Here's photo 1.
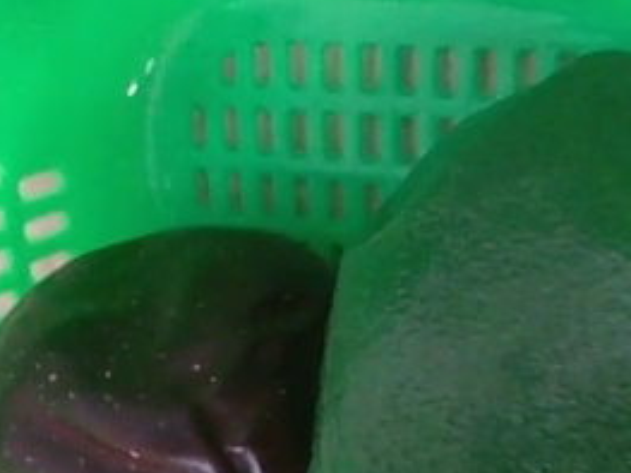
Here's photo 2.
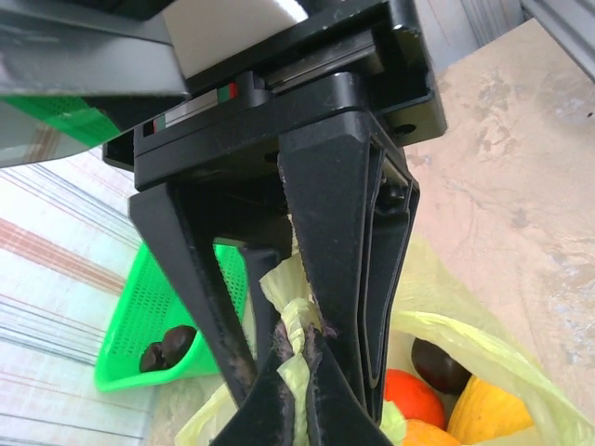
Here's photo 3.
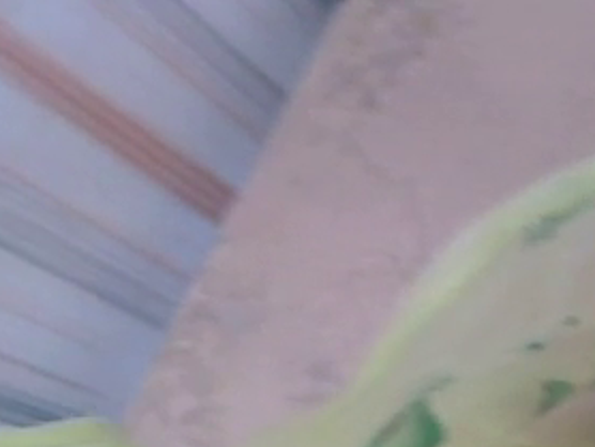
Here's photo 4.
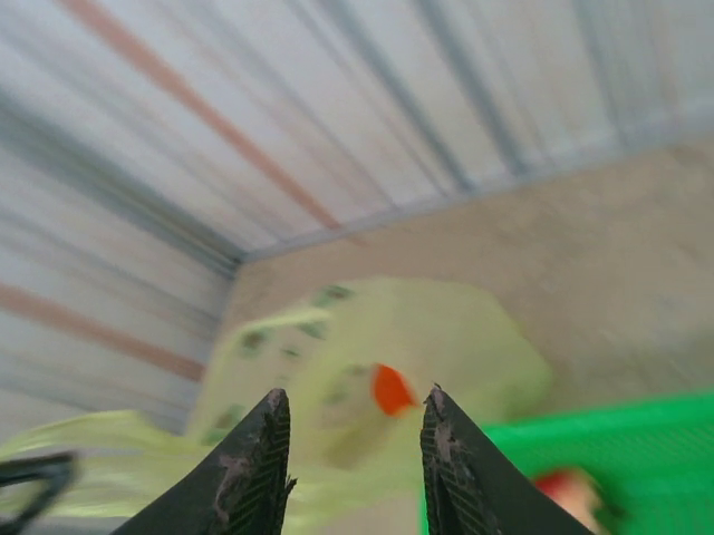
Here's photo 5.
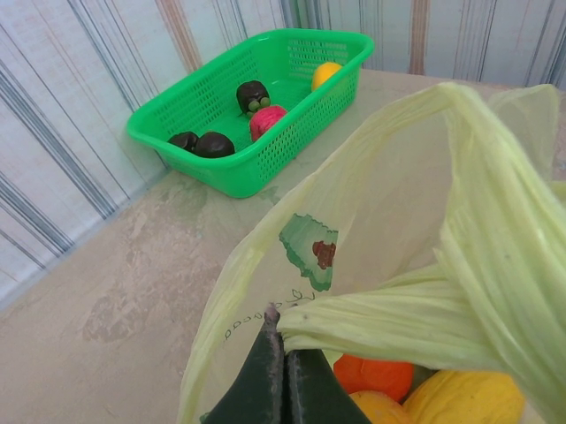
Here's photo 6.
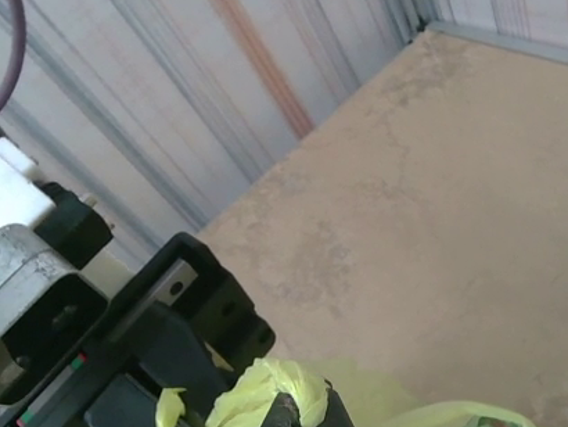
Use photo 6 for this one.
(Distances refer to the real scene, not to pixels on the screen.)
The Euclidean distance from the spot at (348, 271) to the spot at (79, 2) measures 44.6 centimetres.
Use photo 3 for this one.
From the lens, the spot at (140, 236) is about 73.0 centimetres away.
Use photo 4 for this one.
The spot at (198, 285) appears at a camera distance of 93.3 centimetres.
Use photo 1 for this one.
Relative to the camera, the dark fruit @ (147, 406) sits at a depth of 13.0 centimetres.
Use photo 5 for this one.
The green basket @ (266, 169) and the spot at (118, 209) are 28.0 centimetres apart.
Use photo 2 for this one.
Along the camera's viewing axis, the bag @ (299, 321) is 8.8 centimetres out.
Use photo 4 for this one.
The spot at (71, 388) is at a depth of 71.7 centimetres.
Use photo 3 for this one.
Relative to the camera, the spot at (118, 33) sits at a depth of 69.2 centimetres.
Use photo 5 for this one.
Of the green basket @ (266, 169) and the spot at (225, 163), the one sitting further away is the green basket @ (266, 169).
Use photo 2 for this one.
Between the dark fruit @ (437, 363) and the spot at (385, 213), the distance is 22.2 centimetres.
